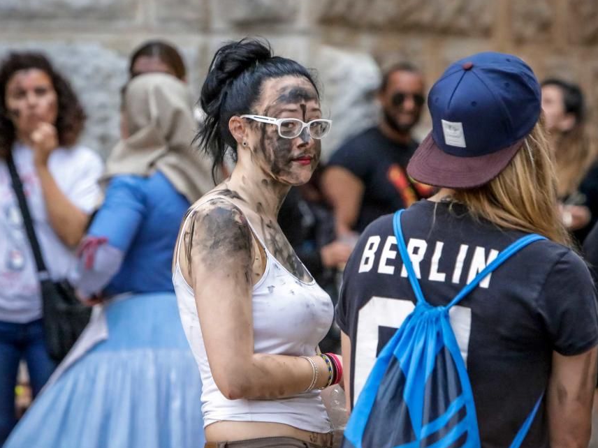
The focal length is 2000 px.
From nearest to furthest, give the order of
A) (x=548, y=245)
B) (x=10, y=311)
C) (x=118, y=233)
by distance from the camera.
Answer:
(x=548, y=245) → (x=118, y=233) → (x=10, y=311)

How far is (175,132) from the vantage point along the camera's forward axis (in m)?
7.39

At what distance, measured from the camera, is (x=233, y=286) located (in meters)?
4.31

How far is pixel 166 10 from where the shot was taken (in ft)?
34.9

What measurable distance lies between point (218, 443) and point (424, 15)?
710cm

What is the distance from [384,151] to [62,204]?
216 cm

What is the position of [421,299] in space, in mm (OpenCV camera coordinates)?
(235, 146, 3842)

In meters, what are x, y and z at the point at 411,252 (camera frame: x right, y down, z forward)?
(0.22, 0.06, 3.90)

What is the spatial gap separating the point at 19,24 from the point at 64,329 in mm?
3311

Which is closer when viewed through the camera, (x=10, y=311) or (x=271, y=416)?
(x=271, y=416)

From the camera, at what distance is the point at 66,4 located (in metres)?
10.6

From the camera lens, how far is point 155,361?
6832 mm

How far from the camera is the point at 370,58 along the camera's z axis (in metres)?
10.9

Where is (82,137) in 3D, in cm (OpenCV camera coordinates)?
(-115, -46, 1061)

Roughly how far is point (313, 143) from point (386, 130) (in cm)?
521

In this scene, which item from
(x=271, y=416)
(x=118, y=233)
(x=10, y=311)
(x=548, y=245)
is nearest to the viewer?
(x=548, y=245)

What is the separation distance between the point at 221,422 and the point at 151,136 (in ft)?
9.62

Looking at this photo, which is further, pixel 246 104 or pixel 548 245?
pixel 246 104

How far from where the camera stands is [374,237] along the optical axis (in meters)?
4.04

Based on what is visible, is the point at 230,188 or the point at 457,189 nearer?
the point at 457,189

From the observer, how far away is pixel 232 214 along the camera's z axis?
4488 millimetres

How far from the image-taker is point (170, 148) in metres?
7.34

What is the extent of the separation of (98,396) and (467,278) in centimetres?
313
